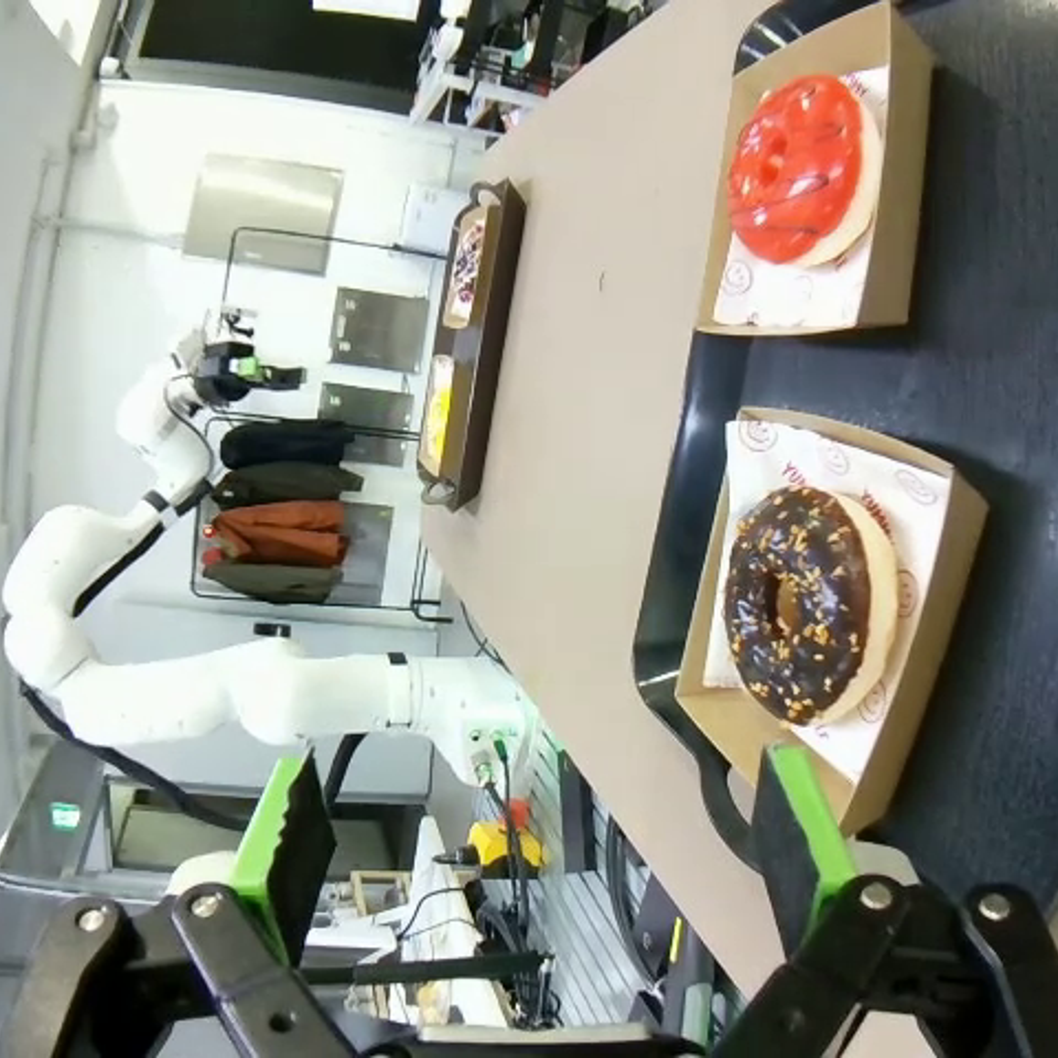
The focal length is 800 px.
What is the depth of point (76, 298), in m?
3.498
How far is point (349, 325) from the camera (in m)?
3.998
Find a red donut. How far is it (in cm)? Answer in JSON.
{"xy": [801, 188], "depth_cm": 30.6}
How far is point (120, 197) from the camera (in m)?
3.426
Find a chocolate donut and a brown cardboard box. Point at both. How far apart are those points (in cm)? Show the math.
Chocolate donut: pixel (812, 583), depth ≈ 28.3 cm
Brown cardboard box: pixel (732, 721), depth ≈ 34.5 cm
Gap across the image ≈ 6.7 cm
Depth gap = 34.5 − 28.3 = 6.2 cm
Total distance = √(gap across the image² + depth gap²) = √(6.7² + 6.2²) = 9.1 cm
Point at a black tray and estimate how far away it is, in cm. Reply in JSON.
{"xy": [1056, 362], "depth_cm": 22.0}
